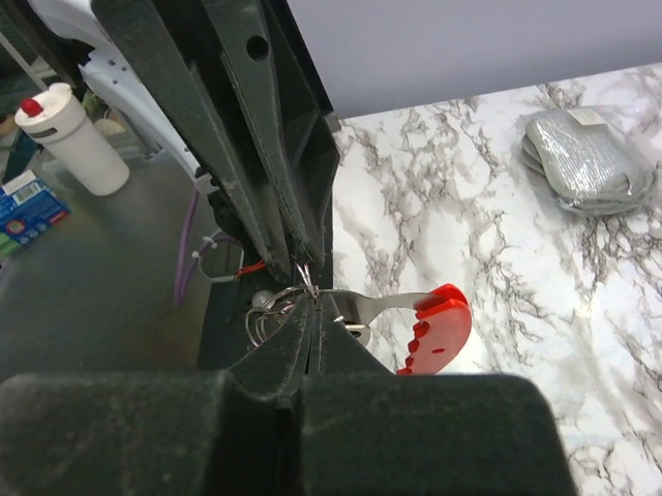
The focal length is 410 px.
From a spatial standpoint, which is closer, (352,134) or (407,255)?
(407,255)

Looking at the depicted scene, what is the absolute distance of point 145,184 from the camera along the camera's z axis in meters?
0.694

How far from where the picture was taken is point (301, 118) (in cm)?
18.2

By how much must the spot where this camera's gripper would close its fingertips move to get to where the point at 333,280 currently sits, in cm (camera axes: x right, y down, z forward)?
(0.6, 1.8, 35.6)

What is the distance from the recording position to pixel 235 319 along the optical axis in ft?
1.635

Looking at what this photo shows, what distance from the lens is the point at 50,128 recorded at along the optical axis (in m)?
0.578

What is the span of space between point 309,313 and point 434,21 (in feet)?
2.013

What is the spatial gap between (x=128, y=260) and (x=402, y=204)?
1.335 ft

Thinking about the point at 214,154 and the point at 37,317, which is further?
the point at 37,317

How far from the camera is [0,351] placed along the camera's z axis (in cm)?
54.6

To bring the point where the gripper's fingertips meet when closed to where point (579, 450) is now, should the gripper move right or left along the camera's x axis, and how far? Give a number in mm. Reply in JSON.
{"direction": "right", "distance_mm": 221}

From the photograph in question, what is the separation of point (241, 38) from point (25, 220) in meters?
0.680

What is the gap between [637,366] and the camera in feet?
1.241

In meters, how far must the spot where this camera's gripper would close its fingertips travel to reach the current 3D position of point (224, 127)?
0.073

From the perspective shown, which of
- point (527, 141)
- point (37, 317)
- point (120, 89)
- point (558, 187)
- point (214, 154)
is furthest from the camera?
point (37, 317)

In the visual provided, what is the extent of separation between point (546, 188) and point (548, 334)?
20.3cm

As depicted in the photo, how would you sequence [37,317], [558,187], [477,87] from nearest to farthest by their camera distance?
[558,187] < [37,317] < [477,87]

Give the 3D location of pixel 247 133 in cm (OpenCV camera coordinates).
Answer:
(-3.6, -4.8, 16.8)

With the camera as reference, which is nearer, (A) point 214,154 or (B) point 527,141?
(A) point 214,154

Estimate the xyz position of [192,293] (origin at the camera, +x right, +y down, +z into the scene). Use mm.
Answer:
(-186, 58, 536)

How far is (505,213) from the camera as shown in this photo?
509 mm

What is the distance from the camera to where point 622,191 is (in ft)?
1.436

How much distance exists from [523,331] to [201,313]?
0.379 meters

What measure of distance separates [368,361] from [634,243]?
49.2 cm

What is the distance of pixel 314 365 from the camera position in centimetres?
8.4

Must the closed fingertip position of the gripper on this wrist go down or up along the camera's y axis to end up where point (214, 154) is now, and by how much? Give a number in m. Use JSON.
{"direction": "up", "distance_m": 0.054}

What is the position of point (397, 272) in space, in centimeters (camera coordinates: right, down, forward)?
(7.7, 2.7, 49.3)
